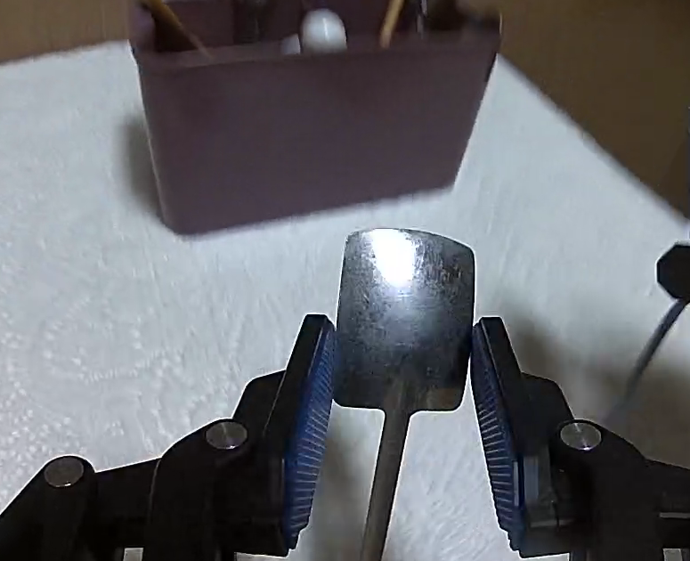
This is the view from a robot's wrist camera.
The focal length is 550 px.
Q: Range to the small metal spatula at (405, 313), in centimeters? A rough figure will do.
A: 12
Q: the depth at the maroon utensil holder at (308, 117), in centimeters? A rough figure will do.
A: 28
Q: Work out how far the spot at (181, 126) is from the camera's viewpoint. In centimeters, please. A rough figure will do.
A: 26
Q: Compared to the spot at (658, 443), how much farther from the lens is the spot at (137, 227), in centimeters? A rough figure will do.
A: 7
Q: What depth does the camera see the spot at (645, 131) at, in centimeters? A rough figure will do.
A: 82
